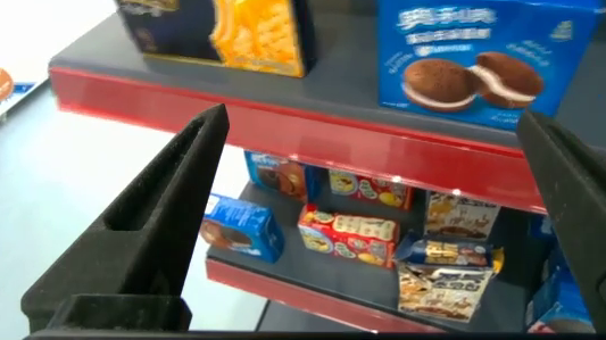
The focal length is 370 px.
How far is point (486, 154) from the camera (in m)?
0.26
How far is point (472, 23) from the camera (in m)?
0.22
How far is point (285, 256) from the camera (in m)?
0.63
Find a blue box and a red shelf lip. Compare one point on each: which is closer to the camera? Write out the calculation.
Blue box: at (491, 5), depth ≈ 20.8 cm
Red shelf lip: at (304, 299), depth ≈ 60.7 cm
Depths: 20.8 < 60.7
Answer: blue box
